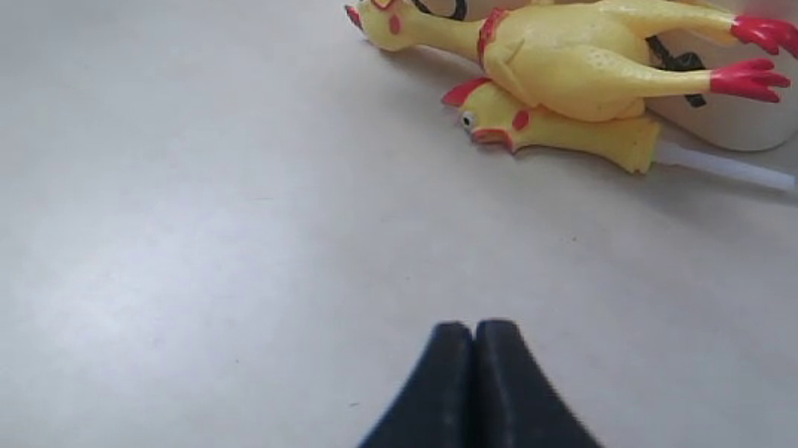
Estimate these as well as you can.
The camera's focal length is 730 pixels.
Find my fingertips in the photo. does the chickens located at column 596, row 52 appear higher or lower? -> higher
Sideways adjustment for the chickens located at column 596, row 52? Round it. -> 8 cm to the right
